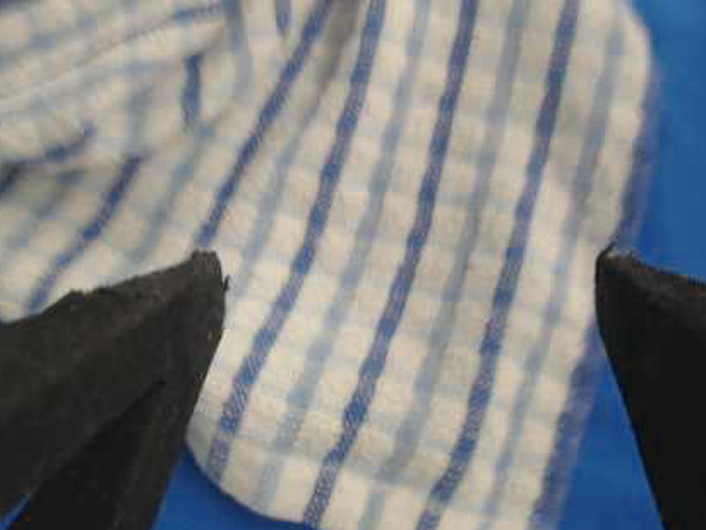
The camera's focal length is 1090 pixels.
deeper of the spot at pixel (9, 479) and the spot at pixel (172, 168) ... the spot at pixel (172, 168)
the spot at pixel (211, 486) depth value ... 0.275 metres
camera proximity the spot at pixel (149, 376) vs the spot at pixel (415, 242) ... the spot at pixel (149, 376)
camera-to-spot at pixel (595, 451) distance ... 0.277 metres
